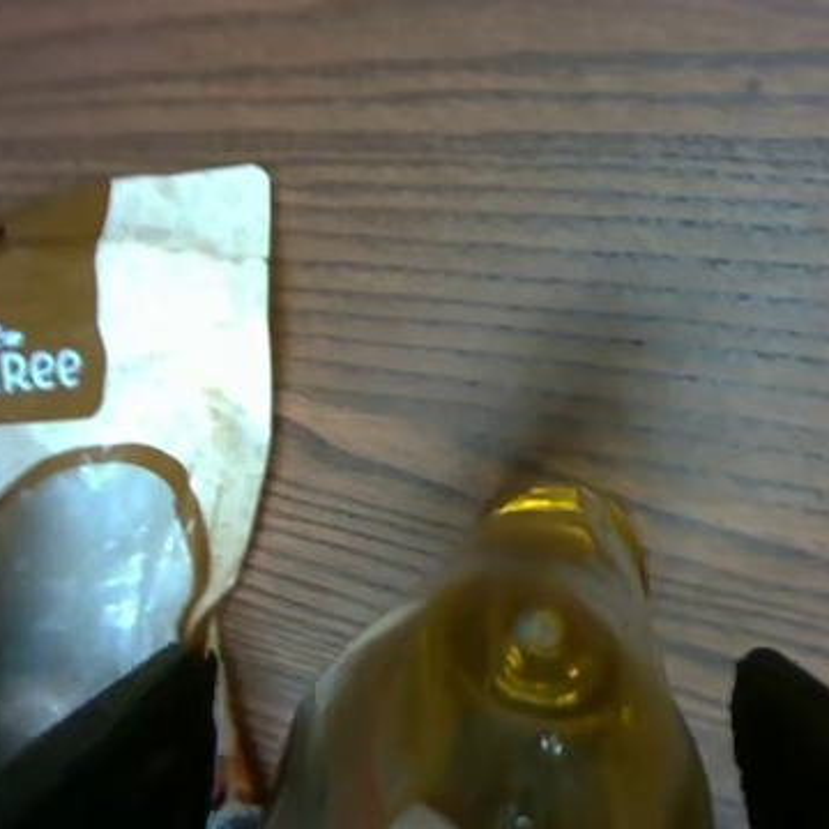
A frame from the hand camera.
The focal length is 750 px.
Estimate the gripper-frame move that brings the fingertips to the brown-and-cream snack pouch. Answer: 4.9 inches left, 0.1 inches up and 4.3 inches forward
